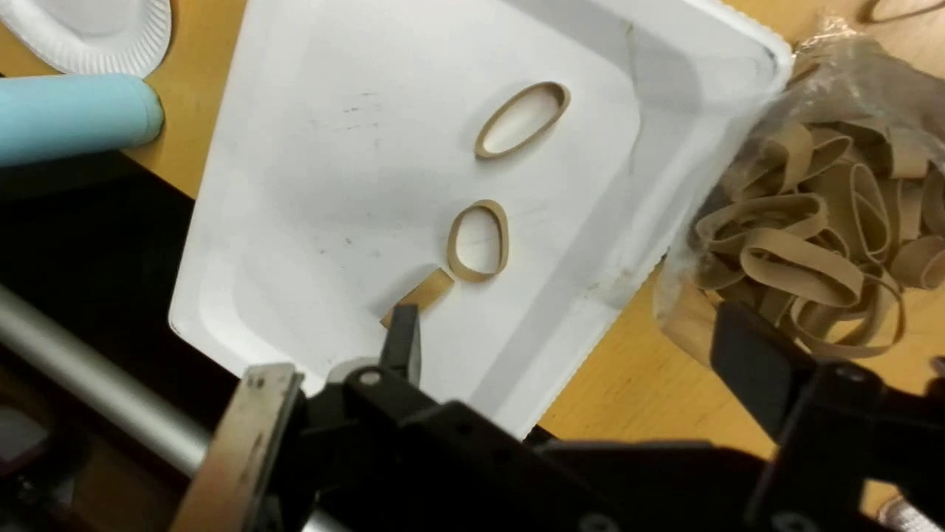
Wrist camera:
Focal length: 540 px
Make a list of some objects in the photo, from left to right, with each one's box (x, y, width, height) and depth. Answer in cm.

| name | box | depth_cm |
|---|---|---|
| light blue cylinder | [0, 74, 164, 92] | 44.4 |
| white paper plate | [0, 0, 172, 78] | 51.5 |
| silver metal tube | [0, 286, 210, 191] | 45.3 |
| white tray | [170, 0, 621, 436] | 32.5 |
| tan rubber band | [447, 200, 62, 83] | 30.1 |
| tan rubber band | [474, 81, 97, 79] | 26.9 |
| tan rubber band | [694, 253, 52, 38] | 28.1 |
| tan rubber band | [695, 194, 133, 61] | 25.5 |
| tan rubber band | [723, 122, 91, 79] | 24.1 |
| tan rubber band | [740, 228, 124, 79] | 25.4 |
| tan rubber band | [789, 276, 117, 83] | 24.6 |
| tan rubber band | [805, 163, 85, 99] | 25.2 |
| tan rubber band | [805, 128, 48, 51] | 25.4 |
| tan rubber band | [877, 180, 46, 77] | 25.8 |
| tan rubber band | [879, 128, 50, 51] | 24.7 |

